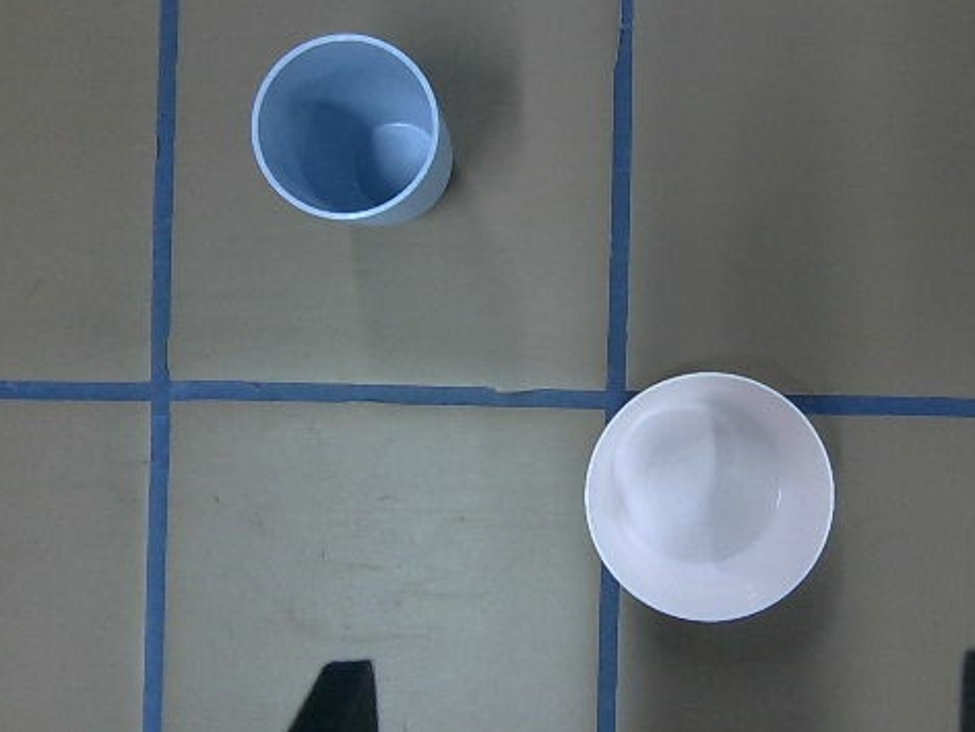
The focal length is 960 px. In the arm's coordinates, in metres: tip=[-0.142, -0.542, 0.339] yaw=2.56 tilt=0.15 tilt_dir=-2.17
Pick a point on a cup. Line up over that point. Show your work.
Cup: at (350, 137)
Going straight down, the gripper lands at: (617, 469)
Offset right in the picture: about -0.134 m
Offset up in the picture: about 0.174 m
Picture right, in the arm's axes = (cos(yaw), sin(yaw)) = (cos(2.56), sin(2.56)) = (-0.836, 0.549)
Picture up, in the arm's axes = (-sin(yaw), cos(yaw)) = (-0.549, -0.836)
Move = offset right * picture right + offset up * picture up = -0.134 * (-0.836, 0.549) + 0.174 * (-0.549, -0.836) = (0.016, -0.219) m
Target = tip + move = (-0.142, -0.542) + (0.016, -0.219) = (-0.126, -0.761) m
Distance to move = sqrt(0.016^2 + (-0.219)^2) = 0.220 m
Lined up before the move (within 0.02 m)? 0.220 >= 0.02, so no
